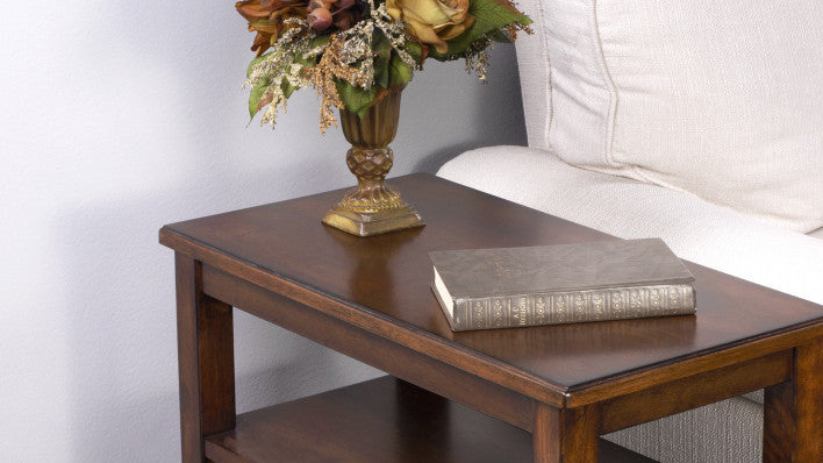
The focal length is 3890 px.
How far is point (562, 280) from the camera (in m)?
3.350
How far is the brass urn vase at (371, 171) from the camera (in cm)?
360.5
